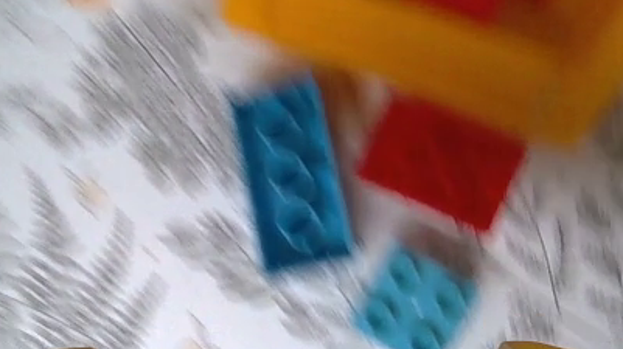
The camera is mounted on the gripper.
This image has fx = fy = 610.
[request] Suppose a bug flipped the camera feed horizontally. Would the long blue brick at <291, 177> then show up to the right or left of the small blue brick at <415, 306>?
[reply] right
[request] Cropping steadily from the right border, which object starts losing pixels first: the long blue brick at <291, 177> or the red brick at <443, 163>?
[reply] the red brick
